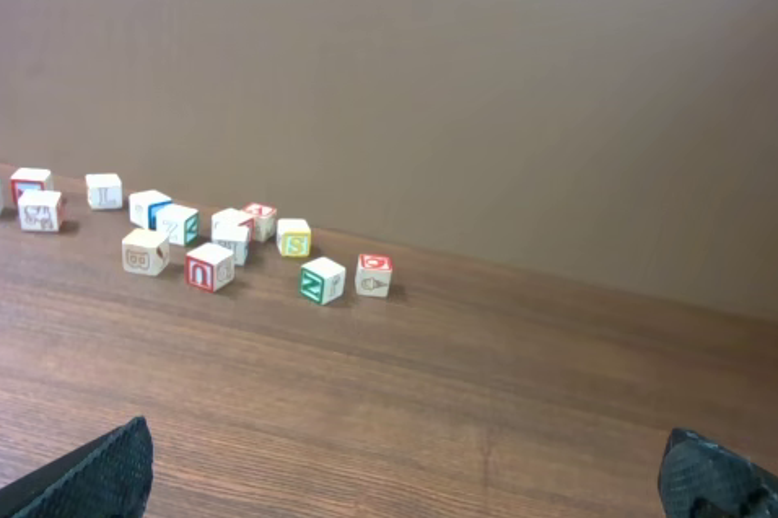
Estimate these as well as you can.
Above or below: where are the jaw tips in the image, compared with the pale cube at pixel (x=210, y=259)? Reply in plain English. The jaw tips appear below the pale cube at pixel (x=210, y=259) in the image.
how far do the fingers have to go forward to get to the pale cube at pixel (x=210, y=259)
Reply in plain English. Ignoring sideways offset, the pale cube at pixel (x=210, y=259) is ahead of the fingertips along the gripper's axis by 13.3 inches.
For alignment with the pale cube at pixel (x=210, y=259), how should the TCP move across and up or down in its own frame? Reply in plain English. The in-plane displacement from the gripper axis to the pale cube at pixel (x=210, y=259) amounts to 6.7 inches to the left and 4.6 inches down.
